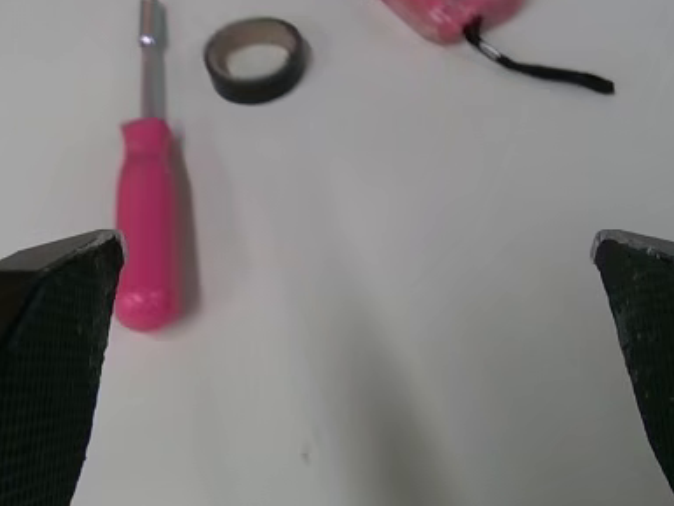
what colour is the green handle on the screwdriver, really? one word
Pink
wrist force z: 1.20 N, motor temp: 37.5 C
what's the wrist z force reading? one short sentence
The wrist z force reads 1.20 N.
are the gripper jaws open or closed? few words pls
Open, wide apart
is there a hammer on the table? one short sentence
No, there's no hammer in view.
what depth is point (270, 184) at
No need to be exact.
Approximately 26 centimeters.
